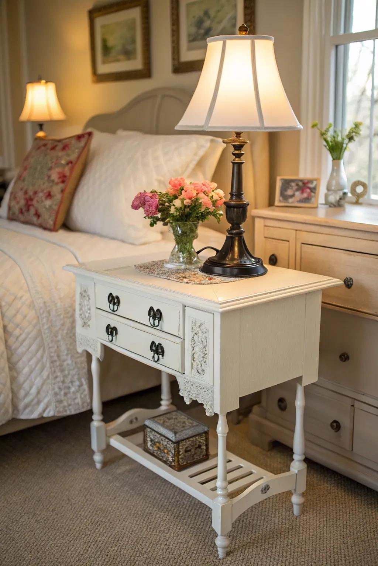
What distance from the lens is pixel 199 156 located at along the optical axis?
233 centimetres

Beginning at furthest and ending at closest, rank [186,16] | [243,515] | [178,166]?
[186,16]
[178,166]
[243,515]

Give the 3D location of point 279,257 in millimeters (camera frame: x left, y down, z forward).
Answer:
(-312, -89, 2023)

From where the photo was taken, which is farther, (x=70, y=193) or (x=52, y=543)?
(x=70, y=193)

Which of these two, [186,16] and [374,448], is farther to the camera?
[186,16]

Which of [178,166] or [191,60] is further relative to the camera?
[191,60]

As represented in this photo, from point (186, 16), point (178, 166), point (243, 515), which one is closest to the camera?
point (243, 515)

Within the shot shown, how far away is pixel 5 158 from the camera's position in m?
4.26

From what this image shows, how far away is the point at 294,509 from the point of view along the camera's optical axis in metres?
1.80

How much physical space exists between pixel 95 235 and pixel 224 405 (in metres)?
1.25

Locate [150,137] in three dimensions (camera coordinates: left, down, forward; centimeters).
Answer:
(17, -63, 254)

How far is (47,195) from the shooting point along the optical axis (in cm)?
256

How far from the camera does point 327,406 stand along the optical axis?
6.39ft

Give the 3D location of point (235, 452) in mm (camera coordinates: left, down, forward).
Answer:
(-171, 626, 2164)

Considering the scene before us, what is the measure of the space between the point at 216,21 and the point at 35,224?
1.21m

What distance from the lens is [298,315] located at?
162cm

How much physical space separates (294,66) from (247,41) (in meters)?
0.86

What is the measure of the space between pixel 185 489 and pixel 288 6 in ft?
5.98

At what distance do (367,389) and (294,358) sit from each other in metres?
0.33

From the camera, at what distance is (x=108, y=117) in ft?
10.5

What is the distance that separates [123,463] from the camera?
2123mm

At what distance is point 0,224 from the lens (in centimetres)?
277

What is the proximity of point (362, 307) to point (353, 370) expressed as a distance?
0.22 metres
